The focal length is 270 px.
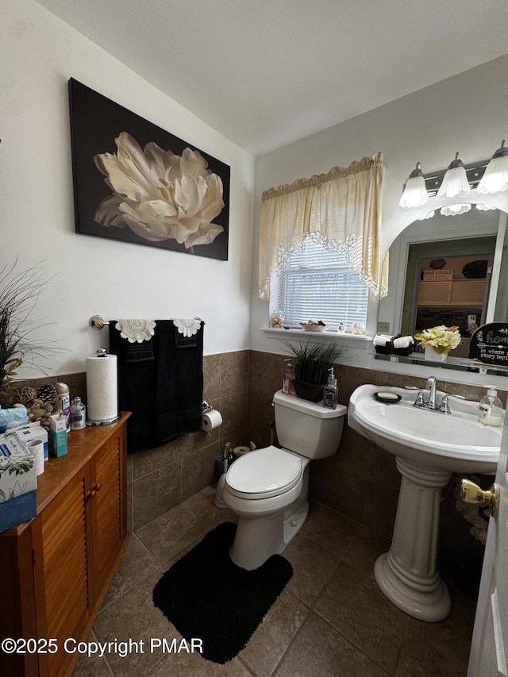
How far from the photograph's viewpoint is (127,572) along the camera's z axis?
1.34 meters

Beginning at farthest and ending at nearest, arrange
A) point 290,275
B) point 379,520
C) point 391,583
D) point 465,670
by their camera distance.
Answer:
point 290,275, point 379,520, point 391,583, point 465,670

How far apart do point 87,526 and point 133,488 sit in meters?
0.52

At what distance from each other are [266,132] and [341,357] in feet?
5.17

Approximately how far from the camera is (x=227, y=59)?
50.3 inches

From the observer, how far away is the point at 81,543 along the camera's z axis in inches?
39.8

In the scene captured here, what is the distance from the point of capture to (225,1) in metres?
1.04

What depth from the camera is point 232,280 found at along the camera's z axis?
6.64ft

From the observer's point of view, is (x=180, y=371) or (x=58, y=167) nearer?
(x=58, y=167)

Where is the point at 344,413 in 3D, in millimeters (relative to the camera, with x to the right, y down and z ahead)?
(543, 449, 1606)

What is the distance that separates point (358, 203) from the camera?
1.57m

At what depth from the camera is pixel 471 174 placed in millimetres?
1290

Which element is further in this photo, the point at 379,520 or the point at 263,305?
the point at 263,305

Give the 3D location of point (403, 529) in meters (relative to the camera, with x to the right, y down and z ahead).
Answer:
(0.72, 0.92, 1.29)

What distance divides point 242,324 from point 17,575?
171 cm

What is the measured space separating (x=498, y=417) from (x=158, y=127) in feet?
7.24

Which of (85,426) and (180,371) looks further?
(180,371)

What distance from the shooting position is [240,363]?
214 cm

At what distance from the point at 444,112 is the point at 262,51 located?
0.94m

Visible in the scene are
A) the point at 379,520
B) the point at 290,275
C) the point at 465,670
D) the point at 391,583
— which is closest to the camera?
the point at 465,670

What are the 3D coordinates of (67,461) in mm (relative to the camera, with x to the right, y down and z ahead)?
(-667, 439, 951)

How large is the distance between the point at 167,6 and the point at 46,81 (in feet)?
1.91

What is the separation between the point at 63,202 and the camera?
47.4 inches
